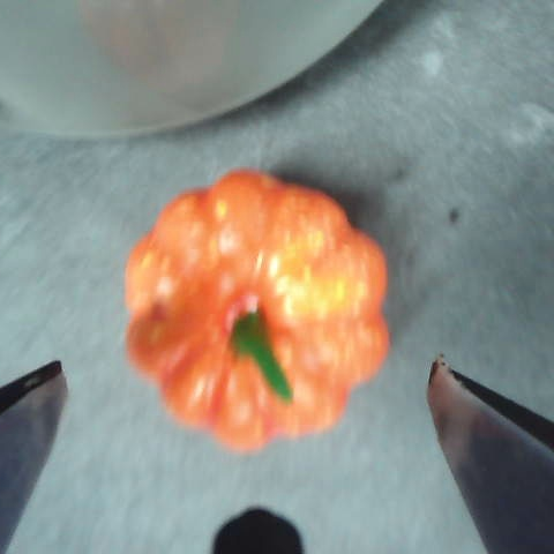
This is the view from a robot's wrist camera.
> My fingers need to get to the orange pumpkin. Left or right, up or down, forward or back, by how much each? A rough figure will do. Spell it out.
right by zero centimetres, up by two centimetres and forward by two centimetres
